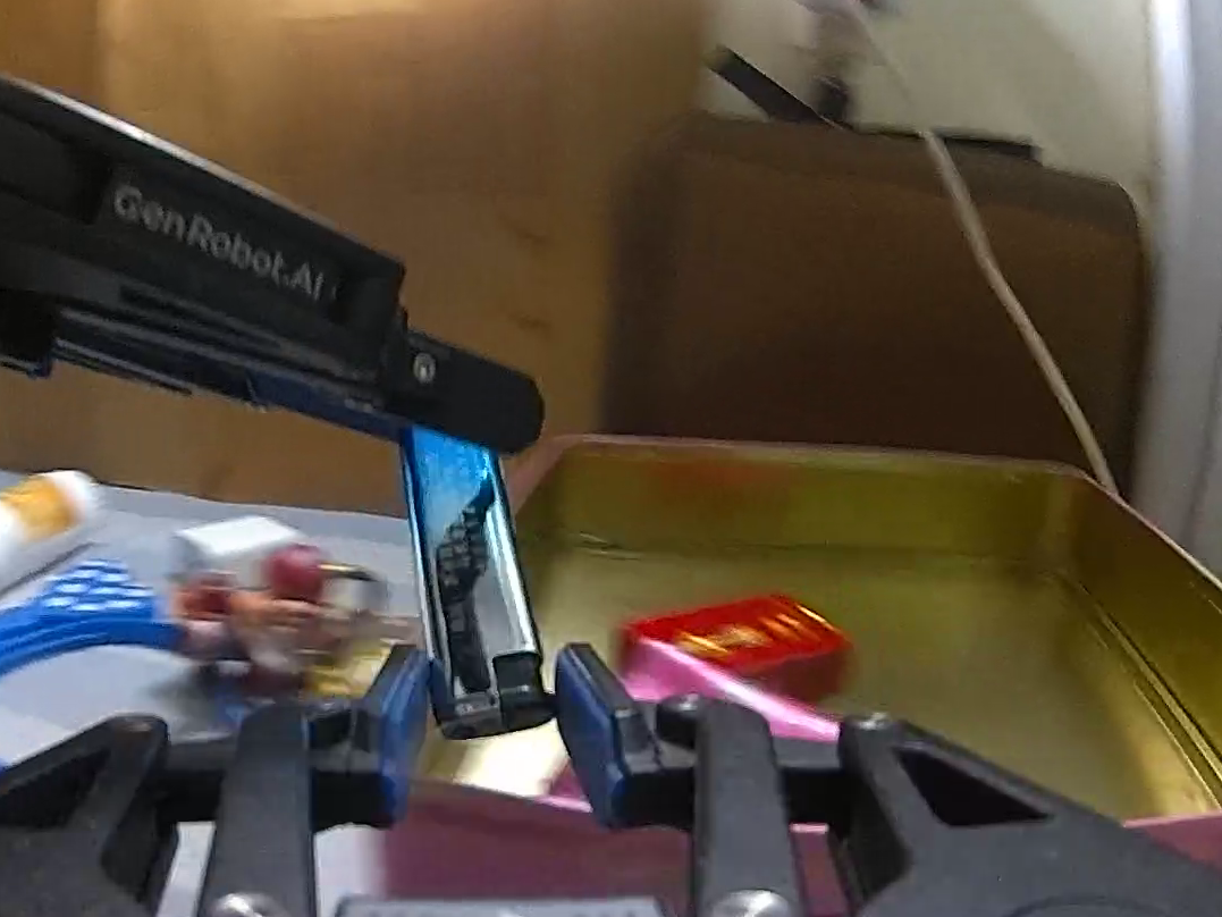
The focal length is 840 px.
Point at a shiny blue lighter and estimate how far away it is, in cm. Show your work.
Position in the image: (475, 585)
Endpoints: (437, 432), (497, 734)
Span in pixels = √((497 - 437)² + (734 - 432)²) = 308 px
Actual span ≈ 5.4 cm
Distance from the camera = focal length · actual span / span in pixels = 840 · 5.4 / 308 = 14.7 cm
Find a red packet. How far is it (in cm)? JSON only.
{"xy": [742, 641], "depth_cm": 31.7}
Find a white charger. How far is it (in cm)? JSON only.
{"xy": [237, 545], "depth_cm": 41.4}
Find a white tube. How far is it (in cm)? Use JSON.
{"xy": [22, 533], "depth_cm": 40.2}
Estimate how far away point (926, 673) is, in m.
0.34
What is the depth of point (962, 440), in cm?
47.2
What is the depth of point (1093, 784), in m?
0.24
